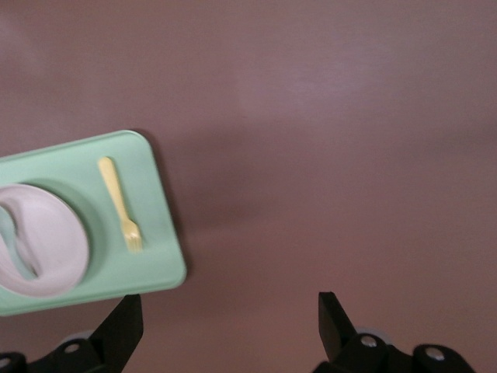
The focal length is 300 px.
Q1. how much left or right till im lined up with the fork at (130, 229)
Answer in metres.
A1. 0.182 m to the left

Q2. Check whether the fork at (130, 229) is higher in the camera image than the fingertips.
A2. yes

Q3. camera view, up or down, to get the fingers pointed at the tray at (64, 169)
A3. up

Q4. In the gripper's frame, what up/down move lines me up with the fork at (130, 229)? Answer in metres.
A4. 0.045 m down

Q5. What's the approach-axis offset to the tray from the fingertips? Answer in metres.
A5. about 0.316 m

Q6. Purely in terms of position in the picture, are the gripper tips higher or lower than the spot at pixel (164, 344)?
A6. higher

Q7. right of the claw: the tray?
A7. no

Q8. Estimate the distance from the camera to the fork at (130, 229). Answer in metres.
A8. about 0.486 m

